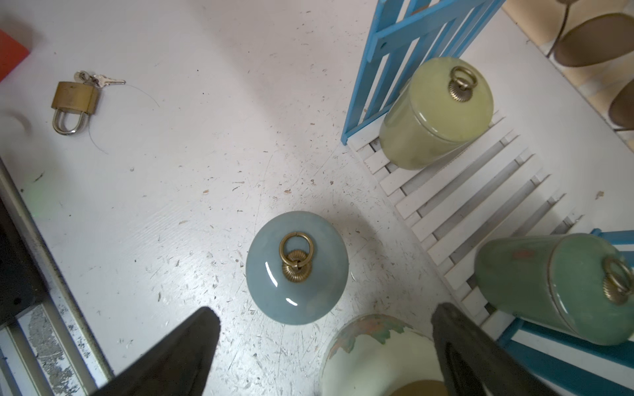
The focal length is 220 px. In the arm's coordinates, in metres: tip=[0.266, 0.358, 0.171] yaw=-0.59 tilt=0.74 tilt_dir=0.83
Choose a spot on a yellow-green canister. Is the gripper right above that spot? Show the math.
Yellow-green canister: pixel (436, 113)
Spot straight below the gripper: (310, 294)
Error right in the image ≈ 0.102 m
Error up in the image ≈ 0.136 m
Image right, in the arm's axes = (cos(yaw), sin(yaw)) = (cos(-0.59), sin(-0.59)) = (0.831, -0.556)
Image up, in the arm's axes = (-sin(yaw), cos(yaw)) = (0.556, 0.831)
Move = error right * image right + error up * image up = 0.102 * (0.831, -0.556) + 0.136 * (0.556, 0.831) = (0.160, 0.056) m
Goal = tip + move = (0.266, 0.358) + (0.160, 0.056) = (0.426, 0.414) m
Length of the move = sqrt(0.160^2 + 0.056^2) = 0.170 m
Lined up (within 0.02 m)? 0.170 >= 0.02, so no
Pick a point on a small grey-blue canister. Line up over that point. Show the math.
Small grey-blue canister: pixel (297, 271)
Spot straight below the gripper: (310, 294)
Error right in the image ≈ -0.010 m
Error up in the image ≈ 0.015 m
Image right, in the arm's axes = (cos(yaw), sin(yaw)) = (cos(-0.59), sin(-0.59)) = (0.831, -0.556)
Image up, in the arm's axes = (-sin(yaw), cos(yaw)) = (0.556, 0.831)
Move = error right * image right + error up * image up = -0.010 * (0.831, -0.556) + 0.015 * (0.556, 0.831) = (0.000, 0.018) m
Goal = tip + move = (0.266, 0.358) + (0.000, 0.018) = (0.266, 0.376) m
Length of the move = sqrt(0.000^2 + 0.018^2) = 0.018 m
Lined up before the move (within 0.02 m)? 0.018 < 0.02, so yes
